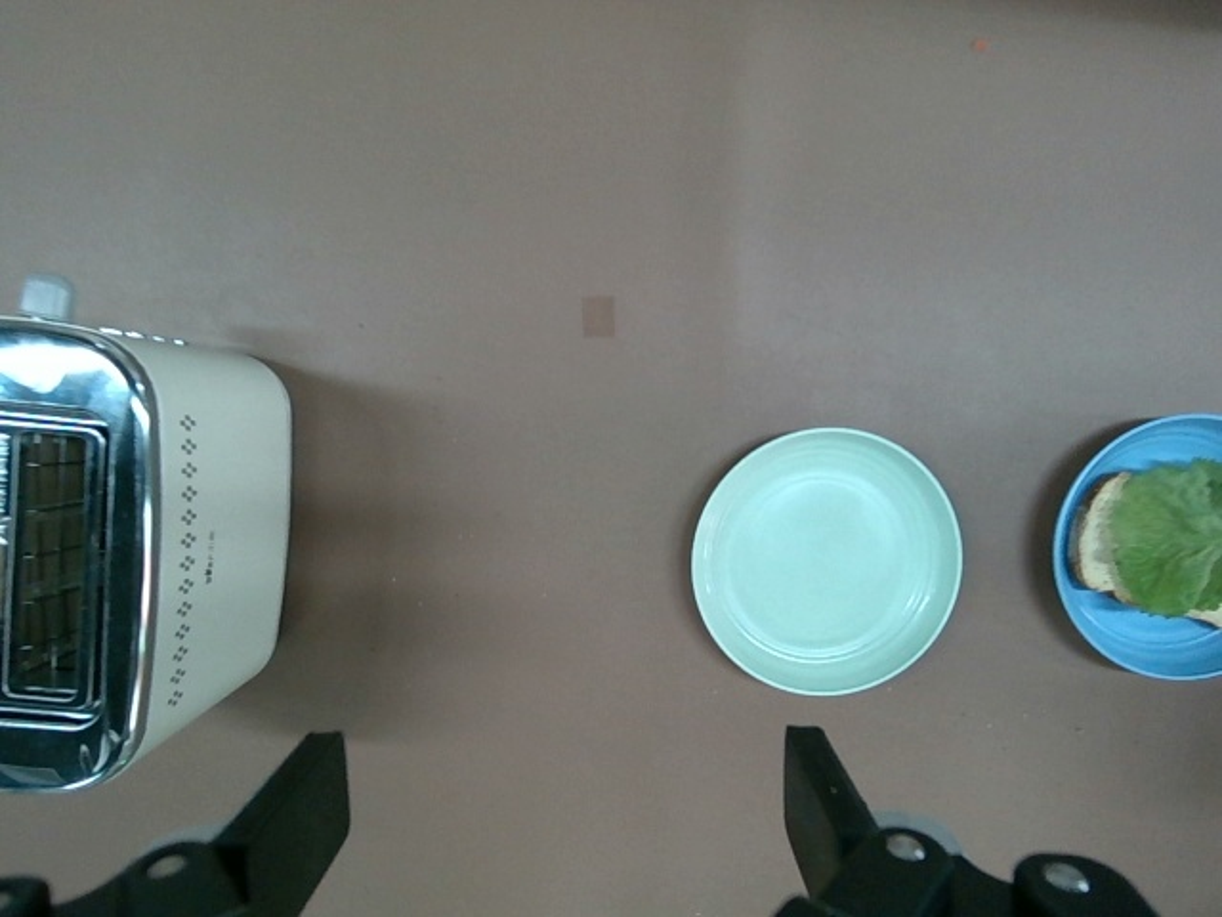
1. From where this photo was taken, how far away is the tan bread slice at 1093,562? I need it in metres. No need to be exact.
Around 0.54 metres.
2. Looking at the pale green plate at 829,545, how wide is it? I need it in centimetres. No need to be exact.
Roughly 20 centimetres.
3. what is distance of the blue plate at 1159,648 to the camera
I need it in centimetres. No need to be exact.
It's roughly 55 centimetres from the lens.
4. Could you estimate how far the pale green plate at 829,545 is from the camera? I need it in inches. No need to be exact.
Approximately 22 inches.
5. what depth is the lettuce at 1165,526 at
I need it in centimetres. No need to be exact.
It's roughly 52 centimetres from the lens.
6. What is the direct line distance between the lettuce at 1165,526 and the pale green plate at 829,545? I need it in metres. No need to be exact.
Best guess: 0.24 metres.
